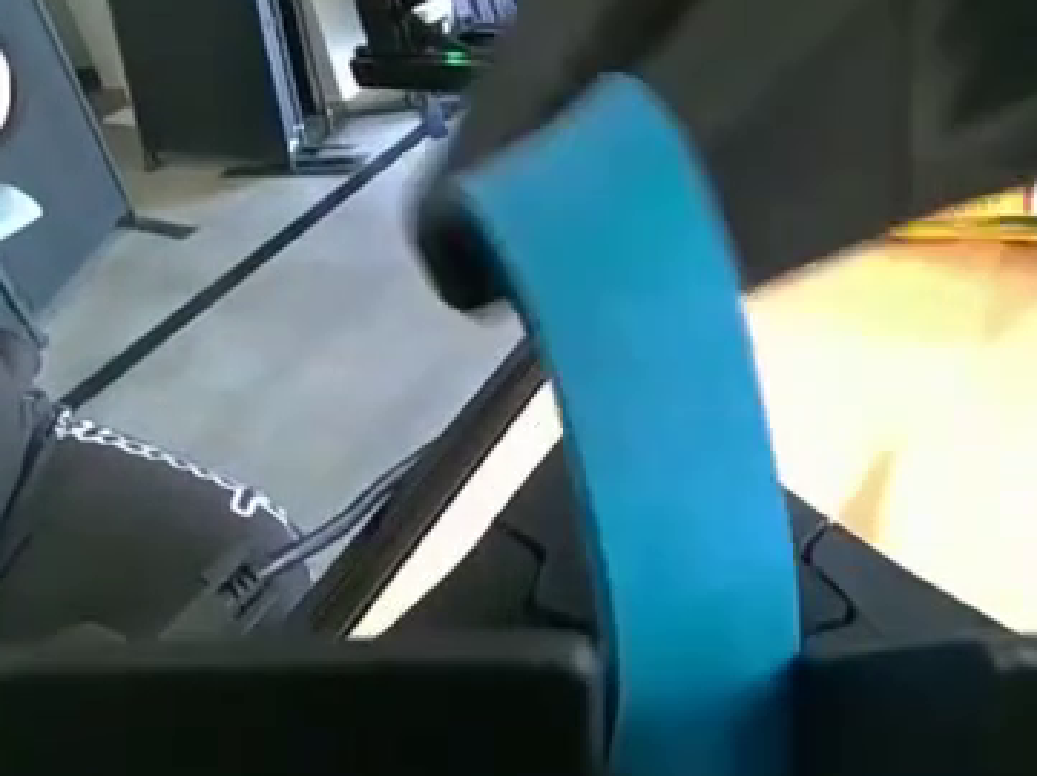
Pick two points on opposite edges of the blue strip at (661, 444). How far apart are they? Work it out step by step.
Actual span: about 1.3 cm
Edges: (572, 467), (764, 418)
Span in pixels = sqrt((764 - 572)^2 + (467 - 418)^2) = 198 px
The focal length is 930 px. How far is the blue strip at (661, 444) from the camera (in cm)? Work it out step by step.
Distance = focal length * actual span / span in pixels = 930 * 1.3 / 198 = 6.1 cm
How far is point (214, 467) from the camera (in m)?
1.571
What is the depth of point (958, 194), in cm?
9.2
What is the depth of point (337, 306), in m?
1.942
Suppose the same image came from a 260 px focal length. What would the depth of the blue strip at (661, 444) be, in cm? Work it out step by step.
Distance = focal length * actual span / span in pixels = 260 * 1.3 / 198 = 1.7 cm
